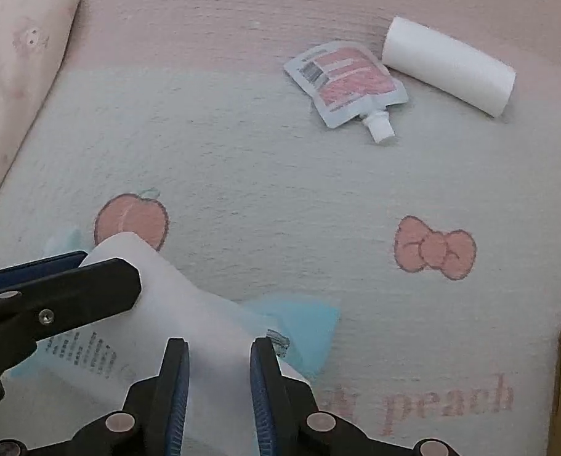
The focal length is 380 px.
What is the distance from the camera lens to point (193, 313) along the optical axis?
13.1 cm

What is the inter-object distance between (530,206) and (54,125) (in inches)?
14.89

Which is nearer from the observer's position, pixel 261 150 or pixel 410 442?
pixel 410 442

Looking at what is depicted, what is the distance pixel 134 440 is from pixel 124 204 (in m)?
0.20

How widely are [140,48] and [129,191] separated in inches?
5.40

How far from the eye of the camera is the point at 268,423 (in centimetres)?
8.0

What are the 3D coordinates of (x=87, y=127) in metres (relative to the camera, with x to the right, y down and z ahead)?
(-0.154, -0.084, 0.272)

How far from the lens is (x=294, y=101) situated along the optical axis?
263mm

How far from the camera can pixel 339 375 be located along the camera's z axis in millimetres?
188

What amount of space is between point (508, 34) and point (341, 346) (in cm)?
30.0

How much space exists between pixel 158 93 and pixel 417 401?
0.920 feet

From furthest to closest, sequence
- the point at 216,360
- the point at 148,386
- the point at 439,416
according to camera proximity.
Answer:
the point at 439,416 > the point at 216,360 > the point at 148,386

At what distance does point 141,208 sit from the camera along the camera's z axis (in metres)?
0.24

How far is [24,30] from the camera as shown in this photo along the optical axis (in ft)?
0.85

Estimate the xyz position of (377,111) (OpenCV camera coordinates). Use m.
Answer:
(0.067, -0.078, 0.242)

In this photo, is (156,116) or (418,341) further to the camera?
(156,116)

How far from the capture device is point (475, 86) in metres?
0.23

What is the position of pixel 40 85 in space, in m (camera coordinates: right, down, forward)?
(-0.211, -0.135, 0.275)

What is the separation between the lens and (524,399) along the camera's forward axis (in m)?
0.17

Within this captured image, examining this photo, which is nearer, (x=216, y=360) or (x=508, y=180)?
(x=216, y=360)

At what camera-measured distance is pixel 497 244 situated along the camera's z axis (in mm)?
210

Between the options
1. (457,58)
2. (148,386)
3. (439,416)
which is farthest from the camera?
(457,58)

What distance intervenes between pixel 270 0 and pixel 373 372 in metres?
0.29
